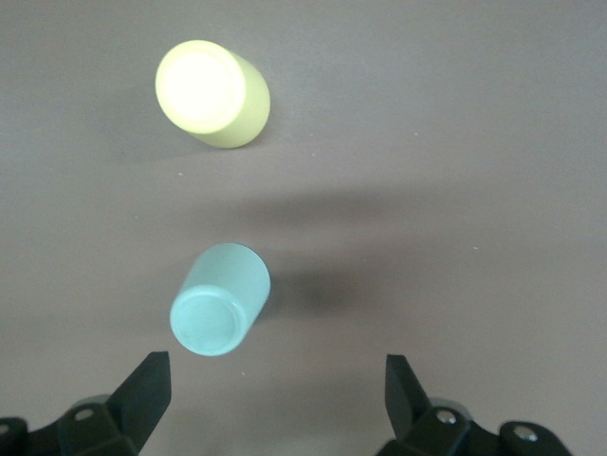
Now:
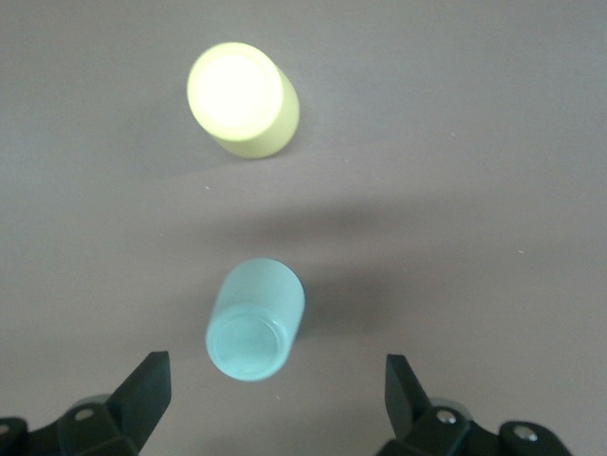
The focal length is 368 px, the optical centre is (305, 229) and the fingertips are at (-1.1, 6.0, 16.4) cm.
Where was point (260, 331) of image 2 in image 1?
[219, 311]
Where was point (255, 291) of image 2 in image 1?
[220, 274]
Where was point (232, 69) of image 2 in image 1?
[197, 67]
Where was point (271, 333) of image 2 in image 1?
[230, 314]
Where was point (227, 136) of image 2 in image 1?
[193, 128]
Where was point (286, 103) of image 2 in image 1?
[250, 98]
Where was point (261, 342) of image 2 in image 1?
[220, 321]
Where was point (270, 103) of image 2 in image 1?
[233, 98]
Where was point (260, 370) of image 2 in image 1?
[219, 346]
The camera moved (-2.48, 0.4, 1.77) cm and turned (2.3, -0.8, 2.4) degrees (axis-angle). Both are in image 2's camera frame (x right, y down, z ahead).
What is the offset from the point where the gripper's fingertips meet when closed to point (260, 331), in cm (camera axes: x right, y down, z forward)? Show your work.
Same point in image 1: (219, 311)
Lens distortion: small
Without the rotation = (219, 311) rotated by (-2.3, 0.8, -2.4) degrees = (227, 330)
Disparity in x = 227 − 260 = -33 px
Pixels from centre = 227 − 305 = -78 px
Depth = (focal length × move right − pixels from centre × move ahead) / disparity = (368 × (-2.48) − (-78) × 1.77) / (-33) = (-912.64 − (-138.06)) / (-33) = -774.58 / (-33) = 23.5 cm
Right of the camera = (x − centre x) × depth / focal length = (260 − 305) × 23.5 / 368 = -2.9 cm
Down from the camera = (y − centre y) × depth / focal length = (331 − 229) × 23.5 / 368 = 6.5 cm
Offset = (right, down, depth) − fingertips = (-2.9, 6.5, 23.5) − (-1.1, 6.0, 16.4) = (-1.8, 0.5, 7.1) cm
If I closed now, would that point be between the fingertips? no
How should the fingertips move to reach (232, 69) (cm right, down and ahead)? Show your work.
Same point in image 1: (197, 67)
Lens distortion: small
Without the rotation = (197, 67) rotated by (-2.3, 0.8, -2.4) degrees = (198, 89)
Disparity in x = 198 − 232 = -34 px
Pixels from centre = 198 − 305 = -107 px
Depth = (focal length × move right − pixels from centre × move ahead) / disparity = (368 × (-2.48) − (-107) × 1.77) / (-34) = (-912.64 − (-189.39)) / (-34) = -723.25 / (-34) = 21.3 cm
Right of the camera = (x − centre x) × depth / focal length = (232 − 305) × 21.3 / 368 = -4.2 cm
Down from the camera = (y − centre y) × depth / focal length = (69 − 229) × 21.3 / 368 = -9.3 cm
Offset = (right, down, depth) − fingertips = (-4.2, -9.3, 21.3) − (-1.1, 6.0, 16.4) = (-3.1, -15.3, 4.9) cm
If I closed now, would that point be between the fingertips? no
